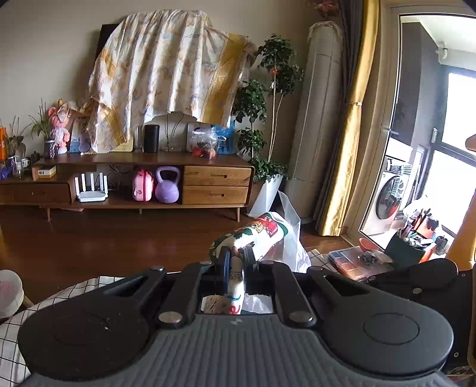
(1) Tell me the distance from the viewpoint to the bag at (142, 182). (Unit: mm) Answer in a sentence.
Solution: In camera coordinates, the bag at (142, 182) has a depth of 1466 mm.
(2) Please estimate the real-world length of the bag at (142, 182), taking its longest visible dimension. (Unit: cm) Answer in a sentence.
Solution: At full length, the bag at (142, 182) measures close to 22.6 cm.
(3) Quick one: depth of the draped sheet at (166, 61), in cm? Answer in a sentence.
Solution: Seen from the camera, the draped sheet at (166, 61) lies at a depth of 135.7 cm.
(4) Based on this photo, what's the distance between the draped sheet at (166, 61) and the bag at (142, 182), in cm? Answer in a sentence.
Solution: The bag at (142, 182) lies at a distance from the draped sheet at (166, 61) of about 91.1 cm.
